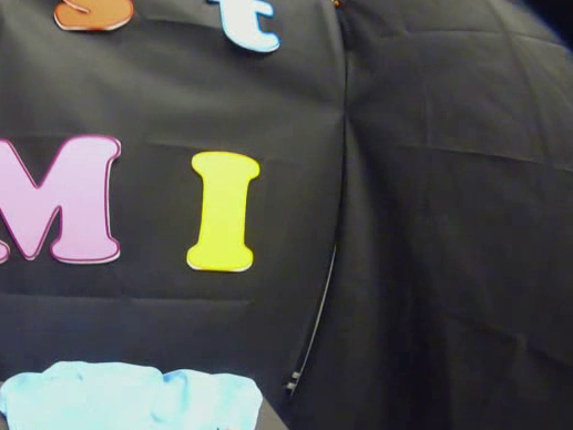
* **estimated depth of the point at x=406, y=390 (mm):** 724
* **viewer distance to the point at x=343, y=163 (mm):** 952
* **lens-to-point at x=348, y=67 distance (mm):** 938
